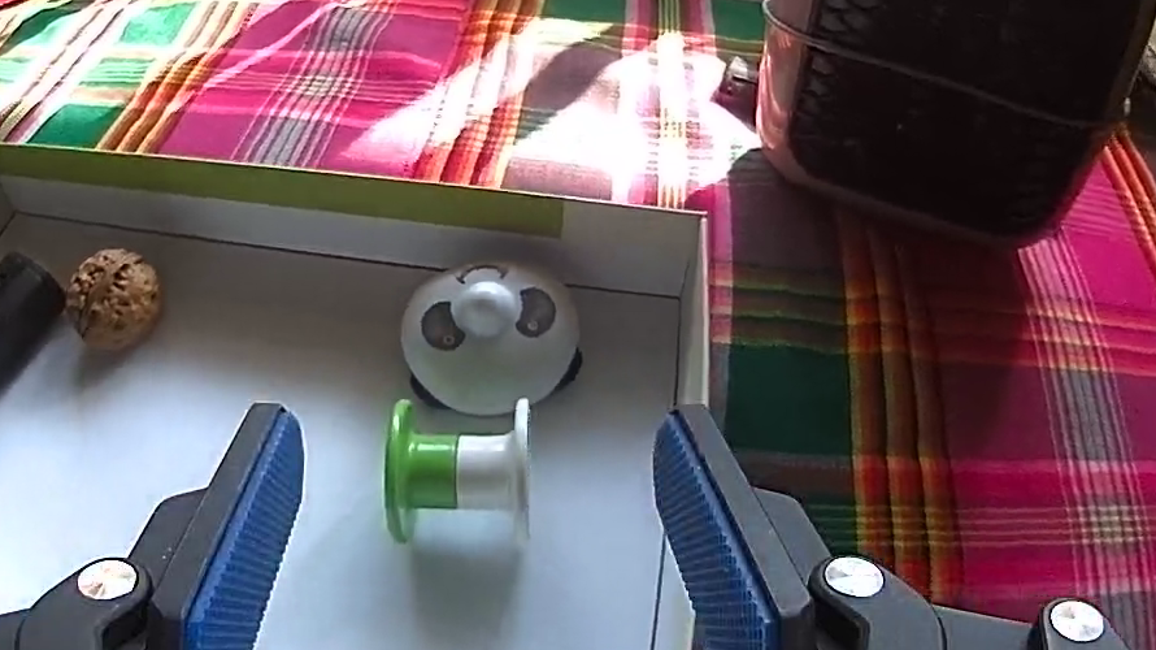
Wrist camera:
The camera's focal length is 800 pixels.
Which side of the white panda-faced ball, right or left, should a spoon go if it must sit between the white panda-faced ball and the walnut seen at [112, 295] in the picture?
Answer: left
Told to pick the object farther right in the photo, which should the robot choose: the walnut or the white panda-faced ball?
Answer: the white panda-faced ball
